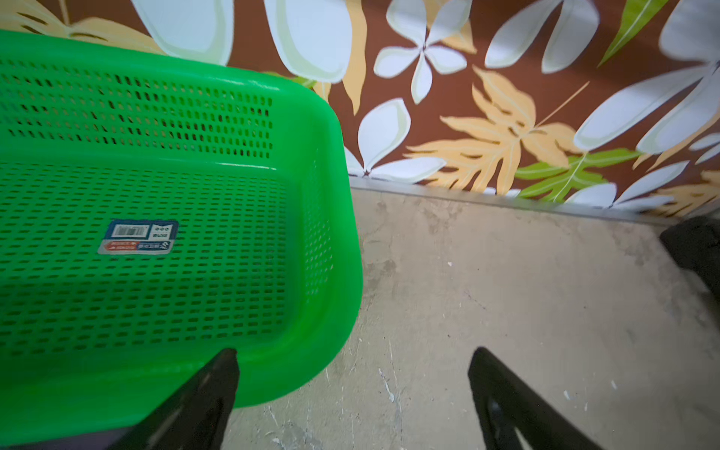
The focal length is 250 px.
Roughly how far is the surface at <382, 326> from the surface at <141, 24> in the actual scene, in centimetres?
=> 33.9
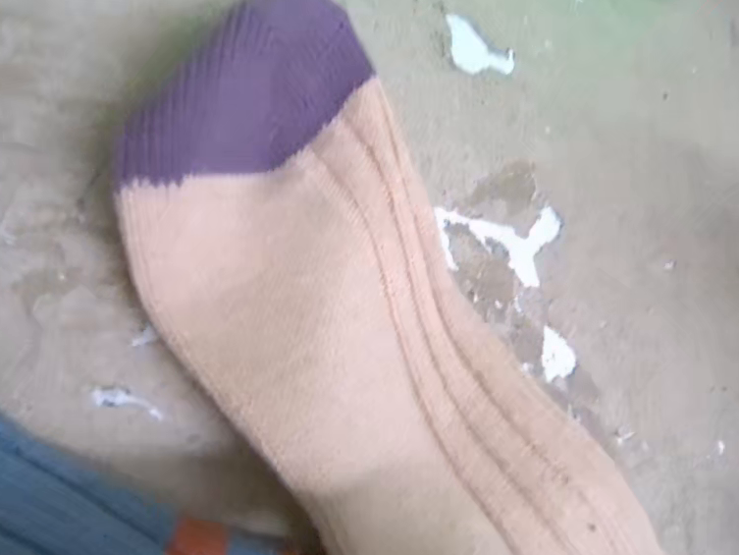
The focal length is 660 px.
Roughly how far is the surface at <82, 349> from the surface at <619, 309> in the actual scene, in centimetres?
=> 16.0
